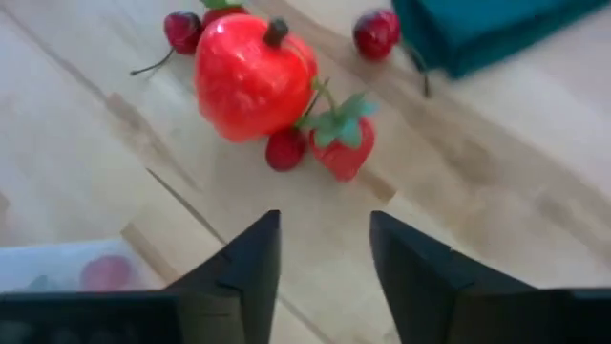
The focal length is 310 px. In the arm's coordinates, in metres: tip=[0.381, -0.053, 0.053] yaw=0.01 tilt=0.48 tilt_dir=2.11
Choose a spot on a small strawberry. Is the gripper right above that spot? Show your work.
Small strawberry: at (341, 143)
Where the gripper would land: (352, 212)
Error right in the picture ≈ -0.003 m
Error up in the picture ≈ 0.033 m
Picture right, in the arm's axes = (cos(yaw), sin(yaw)) = (cos(0.01), sin(0.01)) = (1.000, 0.010)
Picture up, in the arm's axes = (-sin(yaw), cos(yaw)) = (-0.010, 1.000)
Move = error right × picture right + error up × picture up = -0.003 × (1.000, 0.010) + 0.033 × (-0.010, 1.000) = (-0.003, 0.033) m
Target = tip + move = (0.381, -0.053) + (-0.003, 0.033) = (0.378, -0.020) m
Length of the move = √((-0.003)² + 0.033²) = 0.033 m
Lined up (within 0.02 m)? 0.033 ≥ 0.02, so no
